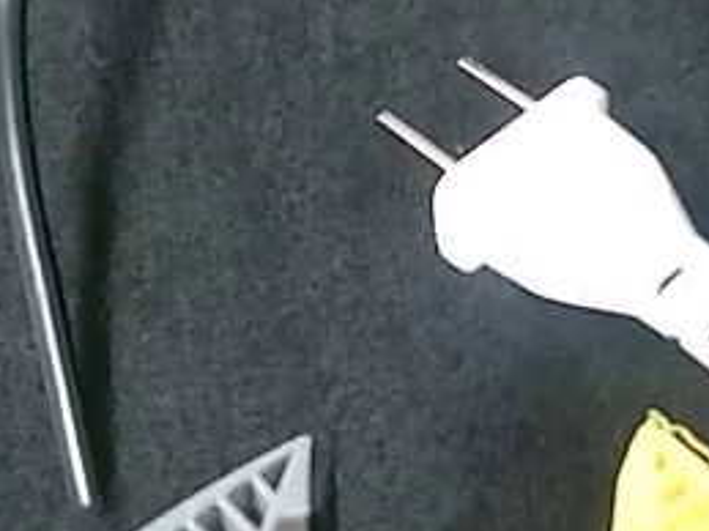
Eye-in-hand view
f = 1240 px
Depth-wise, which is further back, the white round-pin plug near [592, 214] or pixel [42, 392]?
Pixel [42, 392]
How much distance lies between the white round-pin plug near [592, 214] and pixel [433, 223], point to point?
0.030 metres
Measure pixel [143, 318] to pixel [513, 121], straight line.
0.058 metres
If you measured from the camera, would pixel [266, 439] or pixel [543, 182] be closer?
Pixel [543, 182]
